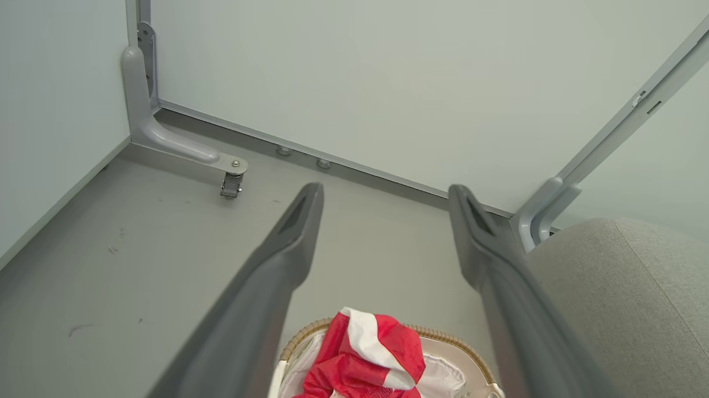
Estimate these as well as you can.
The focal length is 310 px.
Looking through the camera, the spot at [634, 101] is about 617 millimetres away.
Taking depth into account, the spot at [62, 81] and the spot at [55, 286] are 300 millimetres apart.
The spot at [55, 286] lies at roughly 470 millimetres from the camera.
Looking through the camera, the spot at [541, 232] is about 839 millimetres away.
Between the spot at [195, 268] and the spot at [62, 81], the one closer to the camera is the spot at [62, 81].
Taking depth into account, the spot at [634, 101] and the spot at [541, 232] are 391 millimetres apart.
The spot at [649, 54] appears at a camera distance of 550 millimetres.
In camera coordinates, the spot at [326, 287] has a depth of 614 millimetres.
